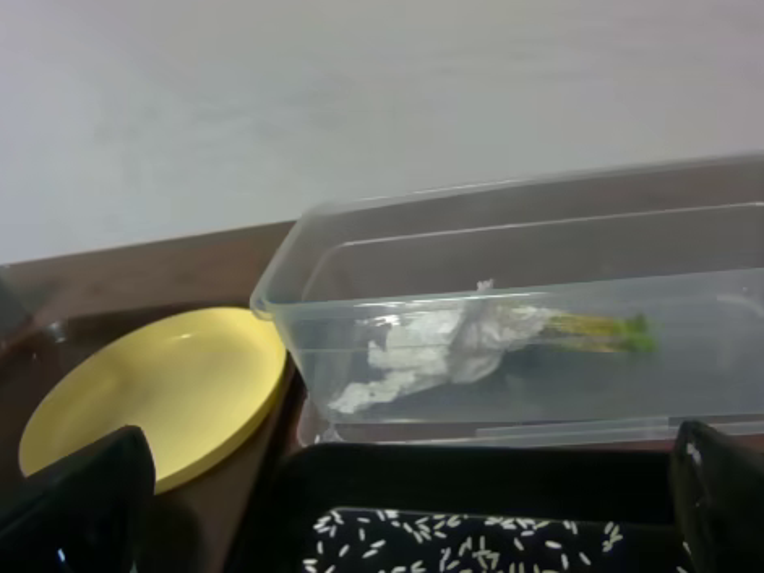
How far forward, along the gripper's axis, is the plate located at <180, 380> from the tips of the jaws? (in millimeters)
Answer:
261 mm.
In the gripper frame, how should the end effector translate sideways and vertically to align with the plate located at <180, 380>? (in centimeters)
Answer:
Left 17.1 cm, down 16.7 cm.
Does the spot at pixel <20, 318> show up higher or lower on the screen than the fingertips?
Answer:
Higher.
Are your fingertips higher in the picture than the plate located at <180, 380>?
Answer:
No.
